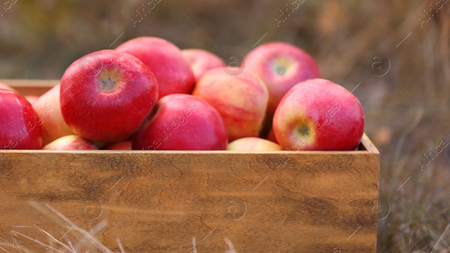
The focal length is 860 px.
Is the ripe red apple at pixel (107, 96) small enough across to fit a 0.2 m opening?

yes

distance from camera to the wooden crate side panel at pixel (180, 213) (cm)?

Estimated at 66.9 cm.

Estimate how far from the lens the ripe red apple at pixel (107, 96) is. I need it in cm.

About 68.2 cm from the camera.

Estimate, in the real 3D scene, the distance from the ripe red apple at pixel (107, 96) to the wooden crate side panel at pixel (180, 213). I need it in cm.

They're about 10.9 cm apart.

